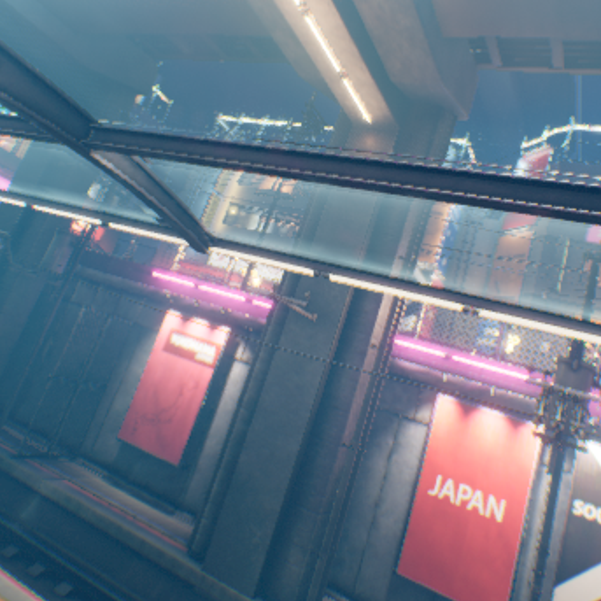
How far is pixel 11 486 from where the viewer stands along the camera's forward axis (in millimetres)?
18085

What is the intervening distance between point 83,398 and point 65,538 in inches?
232

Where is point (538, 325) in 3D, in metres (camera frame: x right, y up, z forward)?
(3.06, -0.27, 7.19)

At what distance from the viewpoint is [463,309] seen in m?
7.65

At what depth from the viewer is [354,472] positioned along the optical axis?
15.3 m

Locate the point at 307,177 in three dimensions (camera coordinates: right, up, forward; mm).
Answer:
(77, 1259, 5528)

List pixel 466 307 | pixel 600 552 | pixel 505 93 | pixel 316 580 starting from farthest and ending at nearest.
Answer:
pixel 505 93 > pixel 316 580 > pixel 600 552 > pixel 466 307

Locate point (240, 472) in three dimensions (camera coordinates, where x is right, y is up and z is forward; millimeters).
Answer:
(-1458, -4166, 15174)

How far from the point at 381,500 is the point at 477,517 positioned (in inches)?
107

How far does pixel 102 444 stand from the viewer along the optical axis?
20.6 metres

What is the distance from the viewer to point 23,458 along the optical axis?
18894 millimetres

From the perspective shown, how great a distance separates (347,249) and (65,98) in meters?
9.85

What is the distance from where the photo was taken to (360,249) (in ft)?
50.2

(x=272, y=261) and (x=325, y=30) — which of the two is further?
(x=325, y=30)

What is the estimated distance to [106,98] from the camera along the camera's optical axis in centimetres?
2230

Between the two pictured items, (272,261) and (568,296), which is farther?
(568,296)

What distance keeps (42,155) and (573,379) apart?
20.4 metres

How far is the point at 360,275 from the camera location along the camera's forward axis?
848 cm

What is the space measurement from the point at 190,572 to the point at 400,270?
9.10m

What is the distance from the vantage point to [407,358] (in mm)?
16658

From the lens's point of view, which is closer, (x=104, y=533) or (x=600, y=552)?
(x=600, y=552)

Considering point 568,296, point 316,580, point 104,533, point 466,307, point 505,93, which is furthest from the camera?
point 505,93

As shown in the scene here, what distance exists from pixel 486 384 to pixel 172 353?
10131 mm
